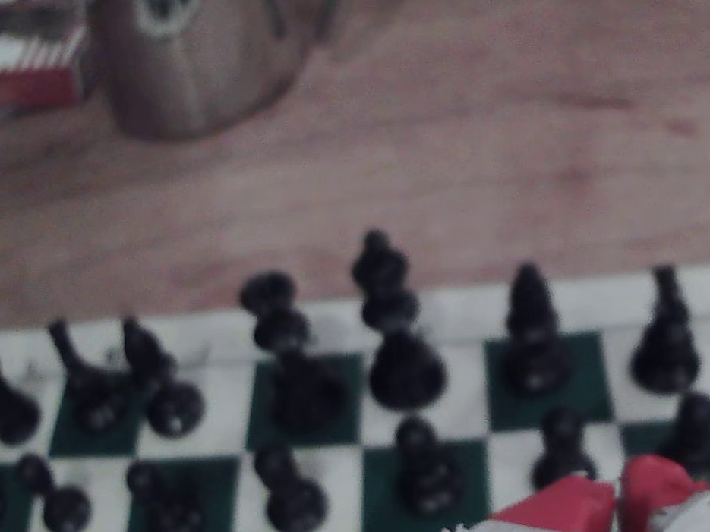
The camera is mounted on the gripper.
For this image, determine the depth of the point at (348, 324). Reply in plain English.

About 30.8 cm from the camera.

What distance is there between the point at (634, 412) and the point at (559, 154)? Reply in plain English.

About 12.5 cm apart.

Which is the more faraway one, the point at (555, 461) or the point at (559, 154)? Reply in plain English.

It would be the point at (559, 154).

